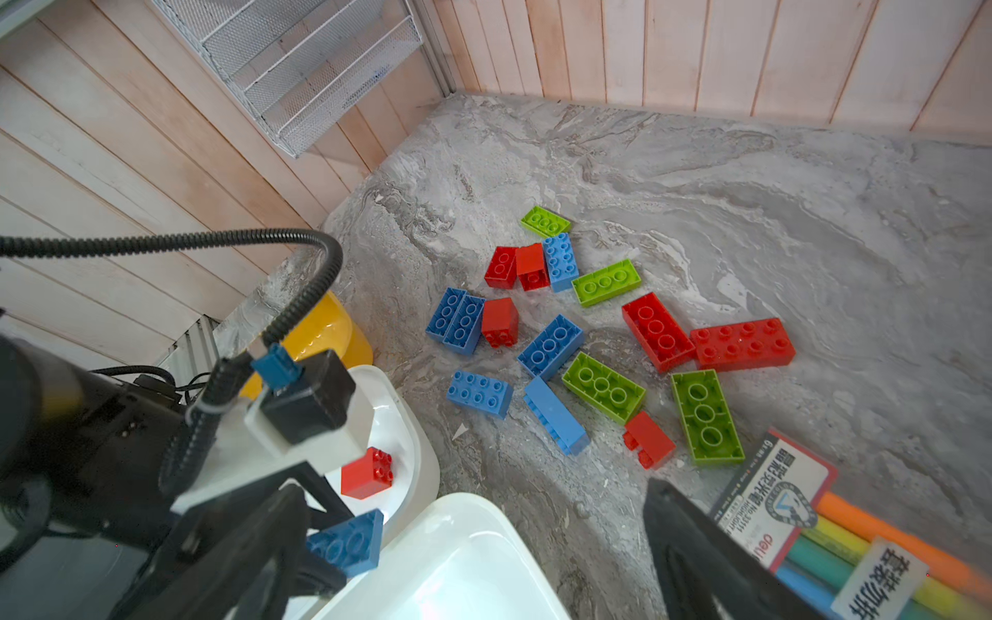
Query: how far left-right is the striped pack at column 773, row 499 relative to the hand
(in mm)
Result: Something like 202 mm right.
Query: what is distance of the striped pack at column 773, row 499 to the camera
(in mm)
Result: Close to 229 mm.
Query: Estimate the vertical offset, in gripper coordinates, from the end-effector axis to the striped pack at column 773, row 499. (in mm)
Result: The gripper should go 124 mm down.
